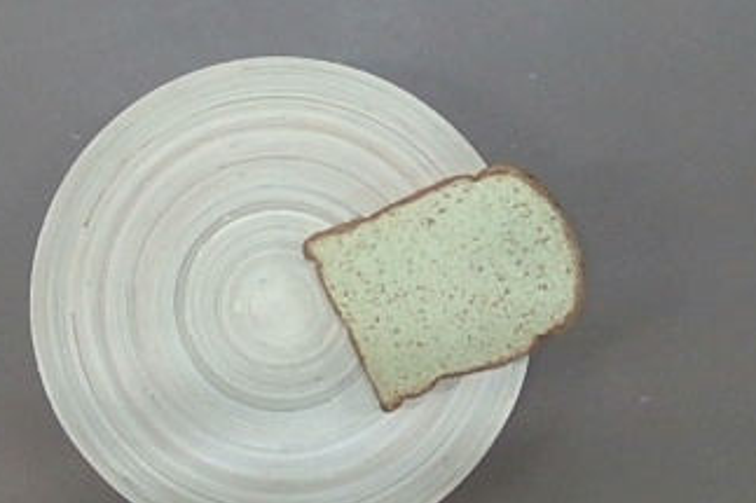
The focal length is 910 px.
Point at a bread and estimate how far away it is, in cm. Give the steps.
Position in the image: (445, 284)
Edge pixels: (344, 327), (570, 231)
Span in pixels = sqrt((570 - 344)**2 + (327 - 231)**2) = 246 px
Real span ~ 14.2 cm
Depth = focal length * real span / span in pixels = 910 * 14.2 / 246 = 52.5 cm
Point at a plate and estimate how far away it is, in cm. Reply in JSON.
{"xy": [207, 384], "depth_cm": 57.8}
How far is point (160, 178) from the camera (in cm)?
54.9
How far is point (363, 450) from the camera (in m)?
0.568
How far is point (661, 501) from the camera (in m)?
0.580
